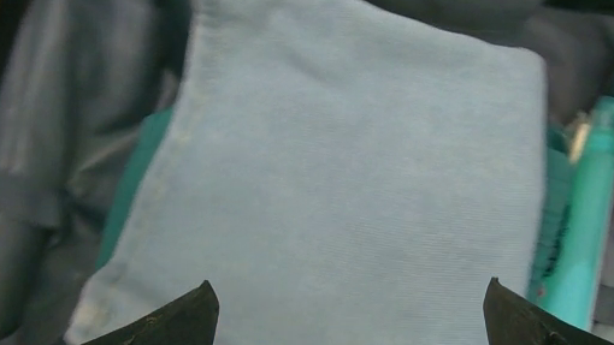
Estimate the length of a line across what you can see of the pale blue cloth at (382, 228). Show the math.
Physical size ≈ 23.0 cm
Endpoints: (156, 157), (528, 274)
Size in pixels = √((528 - 156)² + (274 - 157)²) = 390 px
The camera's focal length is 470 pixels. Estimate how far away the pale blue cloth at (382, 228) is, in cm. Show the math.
Distance from the camera = focal length · physical size / size in pixels = 470 · 23.0 / 390 = 27.7 cm
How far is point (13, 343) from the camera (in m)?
0.271
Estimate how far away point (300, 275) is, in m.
0.270
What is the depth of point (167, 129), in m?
0.295
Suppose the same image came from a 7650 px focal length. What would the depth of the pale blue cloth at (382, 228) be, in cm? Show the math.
Distance from the camera = focal length · physical size / size in pixels = 7650 · 23.0 / 390 = 451.2 cm
